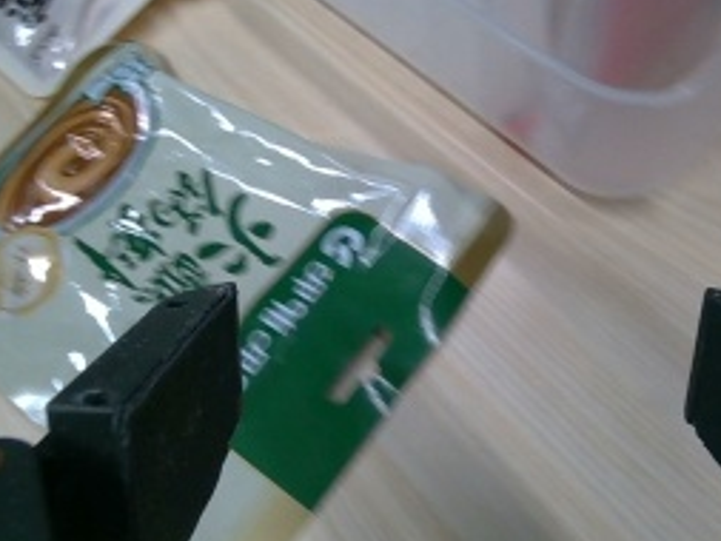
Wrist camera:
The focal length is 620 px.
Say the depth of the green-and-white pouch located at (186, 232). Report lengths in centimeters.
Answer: 19.5
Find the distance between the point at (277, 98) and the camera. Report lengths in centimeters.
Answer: 23.4
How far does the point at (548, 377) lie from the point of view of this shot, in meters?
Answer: 0.161
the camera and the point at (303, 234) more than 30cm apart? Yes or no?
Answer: no
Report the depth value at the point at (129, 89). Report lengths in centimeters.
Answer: 21.7
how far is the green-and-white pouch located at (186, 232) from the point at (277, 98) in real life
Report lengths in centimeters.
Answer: 7.0
